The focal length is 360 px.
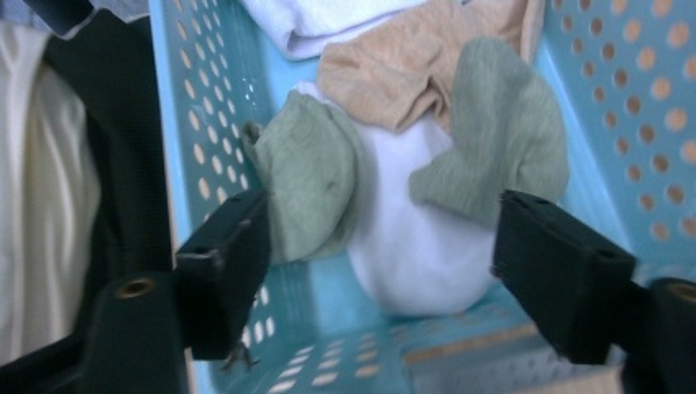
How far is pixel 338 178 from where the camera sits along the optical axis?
161 mm

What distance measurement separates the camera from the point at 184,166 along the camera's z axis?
0.131 metres

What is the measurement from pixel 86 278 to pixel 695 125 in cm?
32.4

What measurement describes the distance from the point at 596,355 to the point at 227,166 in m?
0.153

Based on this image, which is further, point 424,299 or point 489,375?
point 424,299

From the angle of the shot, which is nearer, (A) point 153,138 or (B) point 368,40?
(B) point 368,40

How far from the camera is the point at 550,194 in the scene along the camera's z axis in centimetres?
16.7

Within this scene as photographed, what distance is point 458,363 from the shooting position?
0.110m

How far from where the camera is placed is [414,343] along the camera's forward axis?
14.2 centimetres

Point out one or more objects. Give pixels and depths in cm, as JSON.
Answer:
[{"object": "white sock", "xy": [406, 238], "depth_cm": 17.3}]

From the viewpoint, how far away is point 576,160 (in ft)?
0.656

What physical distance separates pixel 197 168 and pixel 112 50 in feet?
0.630

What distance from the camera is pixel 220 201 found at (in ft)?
0.502

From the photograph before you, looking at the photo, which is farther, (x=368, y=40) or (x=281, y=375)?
(x=368, y=40)

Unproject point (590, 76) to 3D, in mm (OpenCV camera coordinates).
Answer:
(130, -64, 189)

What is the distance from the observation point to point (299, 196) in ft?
0.560

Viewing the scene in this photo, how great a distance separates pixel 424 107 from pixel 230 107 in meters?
0.106

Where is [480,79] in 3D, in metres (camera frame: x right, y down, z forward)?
(0.057, -0.050, 0.152)
